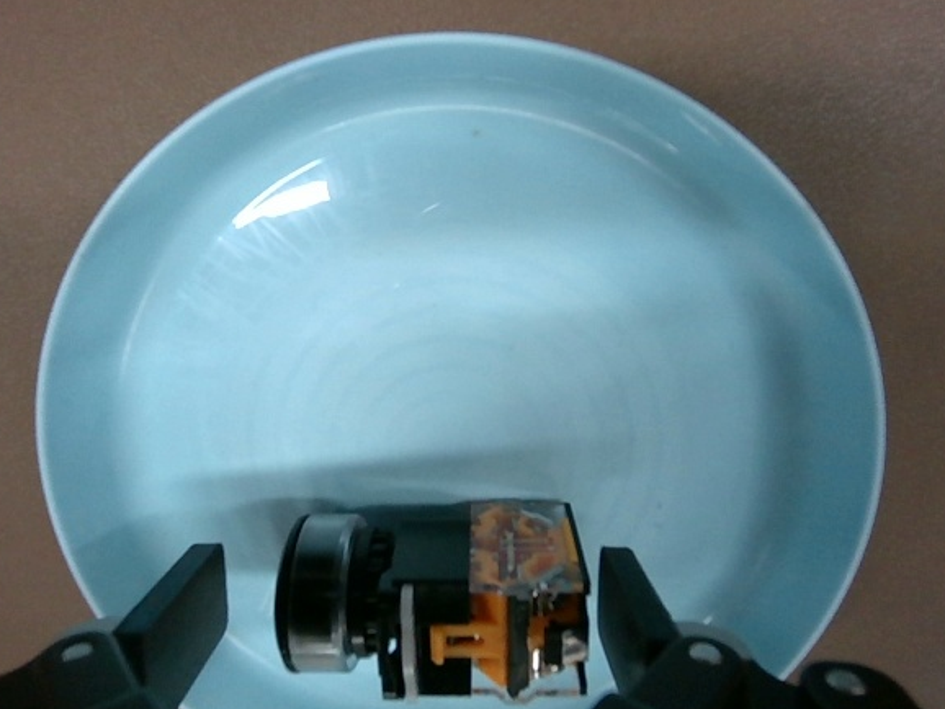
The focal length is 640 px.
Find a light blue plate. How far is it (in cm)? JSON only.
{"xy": [425, 268], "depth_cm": 14.0}
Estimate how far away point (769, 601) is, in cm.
15.1
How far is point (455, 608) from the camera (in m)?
0.13
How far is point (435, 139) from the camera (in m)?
0.13
